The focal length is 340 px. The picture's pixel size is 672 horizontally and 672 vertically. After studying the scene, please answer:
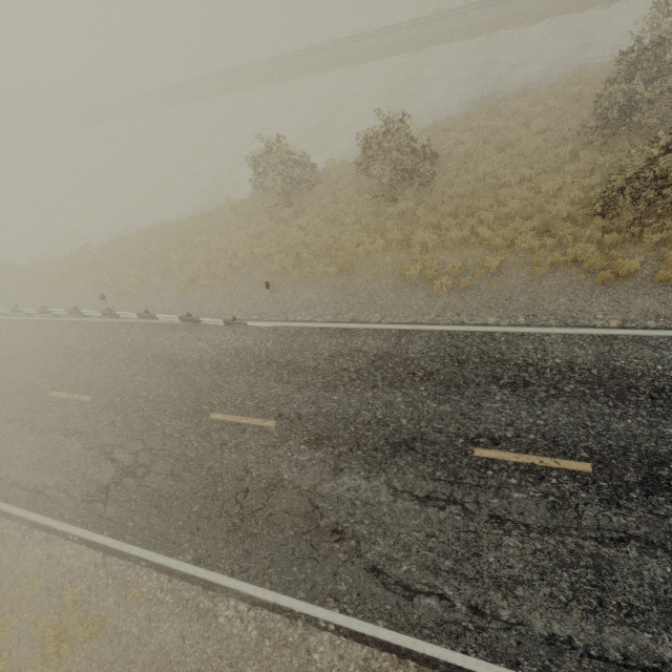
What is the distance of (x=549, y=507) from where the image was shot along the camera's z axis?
264 inches

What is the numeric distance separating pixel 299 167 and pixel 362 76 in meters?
17.8

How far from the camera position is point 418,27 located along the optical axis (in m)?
27.4

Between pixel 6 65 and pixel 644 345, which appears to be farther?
pixel 6 65

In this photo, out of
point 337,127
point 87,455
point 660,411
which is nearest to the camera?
point 660,411

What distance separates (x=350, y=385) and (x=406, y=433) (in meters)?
2.07

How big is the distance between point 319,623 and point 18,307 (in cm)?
1908

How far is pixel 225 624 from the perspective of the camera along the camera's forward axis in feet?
23.6

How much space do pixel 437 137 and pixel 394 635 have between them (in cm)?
1939

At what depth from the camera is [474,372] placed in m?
8.86

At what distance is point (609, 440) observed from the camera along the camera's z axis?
7129 mm

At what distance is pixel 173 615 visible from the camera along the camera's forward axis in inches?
296

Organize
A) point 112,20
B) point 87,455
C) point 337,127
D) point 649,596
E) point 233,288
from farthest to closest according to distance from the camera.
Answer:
1. point 112,20
2. point 337,127
3. point 233,288
4. point 87,455
5. point 649,596

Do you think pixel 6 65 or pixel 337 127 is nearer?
pixel 337 127

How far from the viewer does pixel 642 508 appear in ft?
20.8

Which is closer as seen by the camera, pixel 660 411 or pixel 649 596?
pixel 649 596

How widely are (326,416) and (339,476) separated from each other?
1623mm

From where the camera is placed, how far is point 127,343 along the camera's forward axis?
13.3 metres

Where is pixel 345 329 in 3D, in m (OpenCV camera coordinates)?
(0.33, -0.22, 10.95)

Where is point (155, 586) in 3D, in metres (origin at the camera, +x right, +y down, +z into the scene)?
(-4.27, 5.94, 7.97)
